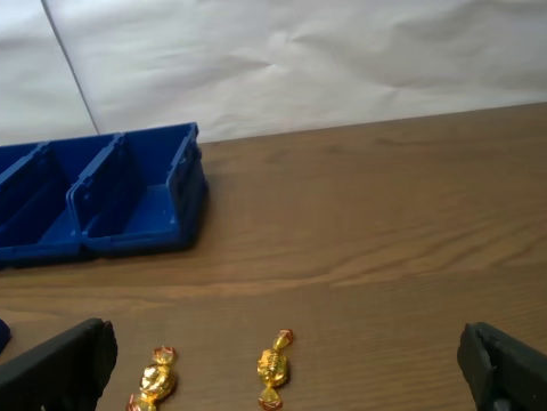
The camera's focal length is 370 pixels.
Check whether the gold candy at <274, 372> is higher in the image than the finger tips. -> no
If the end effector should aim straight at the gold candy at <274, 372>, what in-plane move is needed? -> 1.4 centimeters left and 14.6 centimeters down
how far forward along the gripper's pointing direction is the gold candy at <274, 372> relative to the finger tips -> 9.8 centimeters
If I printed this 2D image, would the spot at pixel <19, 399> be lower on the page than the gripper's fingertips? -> yes
